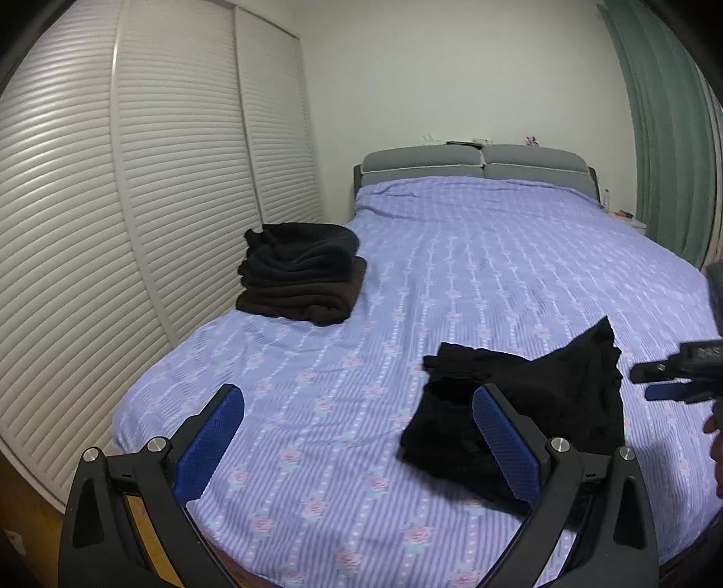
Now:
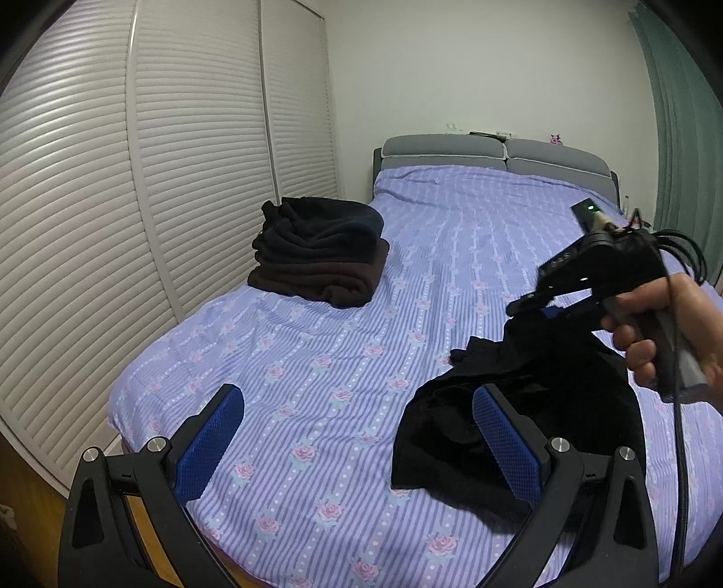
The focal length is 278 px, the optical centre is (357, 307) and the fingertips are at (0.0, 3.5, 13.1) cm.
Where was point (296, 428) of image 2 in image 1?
[283, 436]
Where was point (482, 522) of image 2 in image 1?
[456, 512]
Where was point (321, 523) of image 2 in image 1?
[308, 518]
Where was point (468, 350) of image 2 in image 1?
[440, 355]
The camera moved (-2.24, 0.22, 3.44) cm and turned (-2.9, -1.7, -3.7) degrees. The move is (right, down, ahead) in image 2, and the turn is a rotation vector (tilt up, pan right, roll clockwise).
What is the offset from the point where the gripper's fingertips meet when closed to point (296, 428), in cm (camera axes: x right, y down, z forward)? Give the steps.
Match in image 1: (283, 436)
Lens distortion: too large to triangulate
Estimated depth ≈ 27.5 cm
Right of the camera ≈ -6.6 cm
Down from the camera ≈ 13.1 cm
Offset = (right, down, depth) - fingertips = (-6.6, 13.1, 27.5) - (0.0, 3.5, 13.1) = (-6.6, 9.6, 14.4) cm
Would the fingertips close on that exact spot? no
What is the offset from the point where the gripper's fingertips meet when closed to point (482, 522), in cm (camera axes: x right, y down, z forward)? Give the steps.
Match in image 1: (456, 512)
Lens distortion: too large to triangulate
Estimated depth ≈ 16.5 cm
Right of the camera ≈ 10.6 cm
Down from the camera ≈ 18.3 cm
Offset = (right, down, depth) - fingertips = (10.6, 18.3, 16.5) - (0.0, 3.5, 13.1) = (10.6, 14.8, 3.4) cm
Would the fingertips close on that exact spot? no
